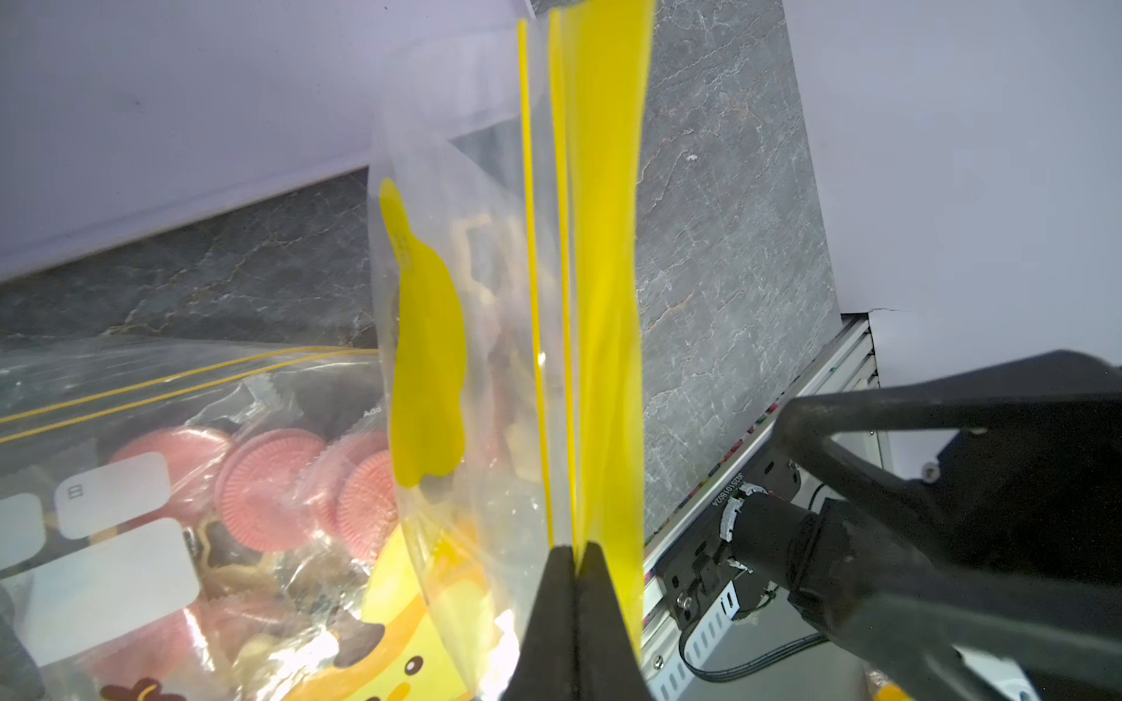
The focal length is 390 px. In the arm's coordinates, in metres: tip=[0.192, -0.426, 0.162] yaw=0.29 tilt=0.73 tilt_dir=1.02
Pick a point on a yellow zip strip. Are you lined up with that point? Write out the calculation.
Yellow zip strip: at (336, 354)
Spot straight below the gripper: (420, 443)
Gap right in the picture ≈ -0.039 m
Gap up in the picture ≈ 0.047 m
Picture right, in the arm's axes = (cos(yaw), sin(yaw)) = (cos(0.29), sin(0.29)) = (0.958, 0.286)
Picture up, in the arm's axes = (-sin(yaw), cos(yaw)) = (-0.286, 0.958)
Move = gap right * picture right + gap up * picture up = -0.039 * (0.958, 0.286) + 0.047 * (-0.286, 0.958) = (-0.051, 0.034) m
New position = tip + move = (0.192, -0.426) + (-0.051, 0.034) = (0.141, -0.392) m
Length of the move = sqrt((-0.051)^2 + 0.034^2) = 0.061 m
Lined up (within 0.02 m)? 0.061 >= 0.02, so no
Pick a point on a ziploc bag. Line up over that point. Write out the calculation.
Ziploc bag: at (200, 505)
Spot straight below the gripper: (420, 443)
Gap right in the picture ≈ -0.083 m
Gap up in the picture ≈ -0.001 m
Picture right, in the arm's axes = (cos(yaw), sin(yaw)) = (cos(0.29), sin(0.29)) = (0.958, 0.286)
Picture up, in the arm's axes = (-sin(yaw), cos(yaw)) = (-0.286, 0.958)
Move = gap right * picture right + gap up * picture up = -0.083 * (0.958, 0.286) + (-0.001) * (-0.286, 0.958) = (-0.079, -0.025) m
New position = tip + move = (0.192, -0.426) + (-0.079, -0.025) = (0.113, -0.451) m
Length of the move = sqrt((-0.079)^2 + (-0.025)^2) = 0.083 m
Lined up to begin with (within 0.02 m)? 0.083 >= 0.02, so no
